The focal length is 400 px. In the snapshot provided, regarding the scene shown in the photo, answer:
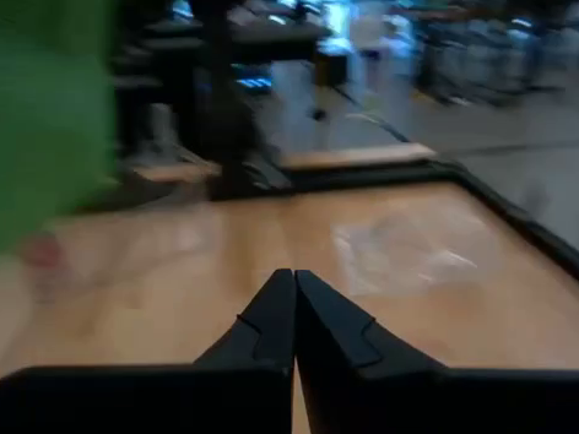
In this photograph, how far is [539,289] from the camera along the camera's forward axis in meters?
0.439

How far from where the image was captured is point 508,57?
14.715 feet

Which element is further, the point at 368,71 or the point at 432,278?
the point at 368,71

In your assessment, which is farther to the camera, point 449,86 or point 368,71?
point 368,71

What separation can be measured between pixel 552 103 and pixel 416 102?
4.134ft

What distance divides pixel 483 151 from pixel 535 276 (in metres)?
2.939

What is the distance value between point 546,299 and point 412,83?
4865 mm

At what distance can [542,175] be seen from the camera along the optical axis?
2.702 metres

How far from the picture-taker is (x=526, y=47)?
4.405m

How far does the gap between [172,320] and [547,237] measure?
1.471 ft

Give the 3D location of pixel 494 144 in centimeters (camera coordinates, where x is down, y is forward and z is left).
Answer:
(-56.4, 320.9, -157.9)

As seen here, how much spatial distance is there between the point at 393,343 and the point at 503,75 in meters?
5.278

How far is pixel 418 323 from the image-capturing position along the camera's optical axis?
0.398 meters

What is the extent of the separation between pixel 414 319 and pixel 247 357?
0.375m

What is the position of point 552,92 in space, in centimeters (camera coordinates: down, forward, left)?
(-131.9, 443.5, -277.1)

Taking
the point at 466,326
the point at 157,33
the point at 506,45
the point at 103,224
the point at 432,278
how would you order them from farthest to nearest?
the point at 506,45
the point at 157,33
the point at 103,224
the point at 432,278
the point at 466,326

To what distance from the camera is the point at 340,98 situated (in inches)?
172.56

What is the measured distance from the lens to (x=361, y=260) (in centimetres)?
49.2

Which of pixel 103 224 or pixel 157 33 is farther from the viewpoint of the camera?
pixel 157 33

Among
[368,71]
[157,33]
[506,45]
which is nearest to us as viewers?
[157,33]

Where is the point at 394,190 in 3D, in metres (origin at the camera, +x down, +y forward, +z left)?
(-0.042, 0.657, -0.167)

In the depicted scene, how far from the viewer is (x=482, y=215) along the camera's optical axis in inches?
22.92

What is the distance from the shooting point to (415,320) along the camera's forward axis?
40.2 centimetres
